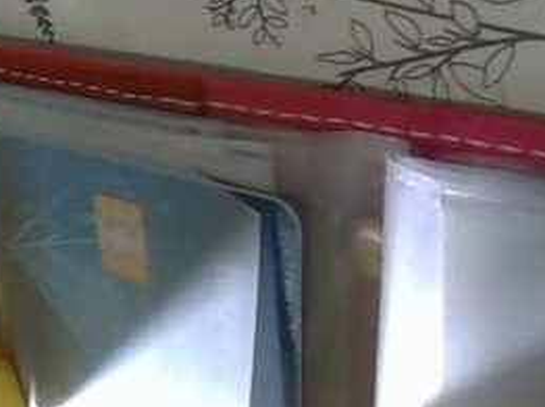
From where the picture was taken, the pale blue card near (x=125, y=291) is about 11 cm away.
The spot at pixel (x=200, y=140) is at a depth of 10 cm.
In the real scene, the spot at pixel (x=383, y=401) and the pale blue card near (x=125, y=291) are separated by 4 cm, point to point.
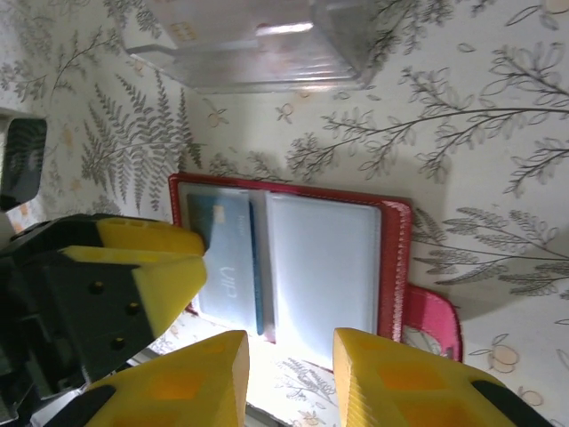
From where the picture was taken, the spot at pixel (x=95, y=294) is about 15 cm away.
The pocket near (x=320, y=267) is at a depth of 18 cm.
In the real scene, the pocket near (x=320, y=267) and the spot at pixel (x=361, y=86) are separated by 9 cm, point to point.
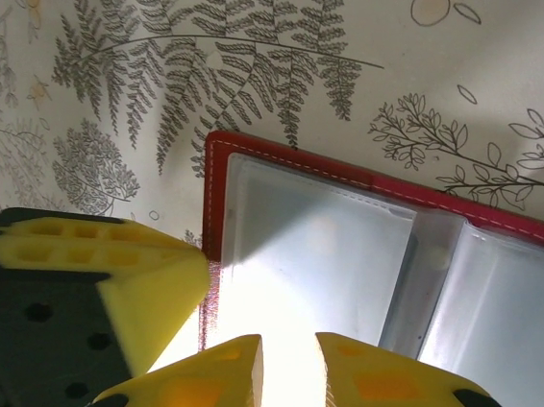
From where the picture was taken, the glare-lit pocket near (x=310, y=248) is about 12 cm away.
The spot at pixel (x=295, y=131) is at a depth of 11 cm.
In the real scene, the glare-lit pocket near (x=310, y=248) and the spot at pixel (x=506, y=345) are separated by 6 cm, point to point.
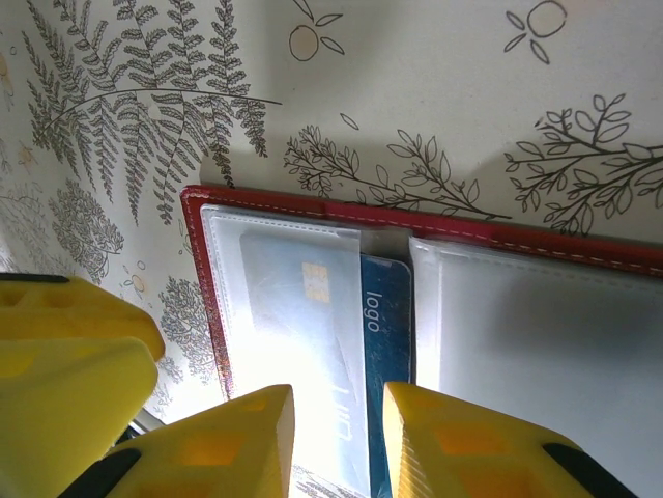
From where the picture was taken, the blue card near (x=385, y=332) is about 11 cm away.
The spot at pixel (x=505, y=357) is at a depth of 9 cm.
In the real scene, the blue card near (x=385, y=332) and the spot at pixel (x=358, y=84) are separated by 6 cm, point to point.
